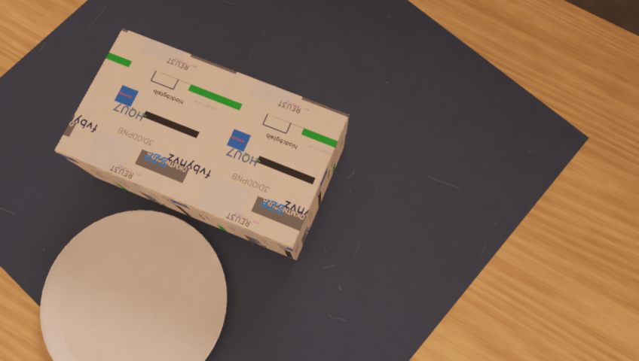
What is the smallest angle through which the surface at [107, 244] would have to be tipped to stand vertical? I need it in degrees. About 90°.
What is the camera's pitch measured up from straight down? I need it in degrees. About 15°.
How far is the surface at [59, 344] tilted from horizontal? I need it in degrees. About 25°.
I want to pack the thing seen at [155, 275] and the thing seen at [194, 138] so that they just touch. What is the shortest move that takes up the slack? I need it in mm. About 6 millimeters.
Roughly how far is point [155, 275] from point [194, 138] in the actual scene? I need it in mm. About 132 millimeters.
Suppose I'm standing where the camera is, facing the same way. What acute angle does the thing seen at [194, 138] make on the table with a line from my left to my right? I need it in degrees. About 22°.
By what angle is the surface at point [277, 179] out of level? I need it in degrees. About 0°.
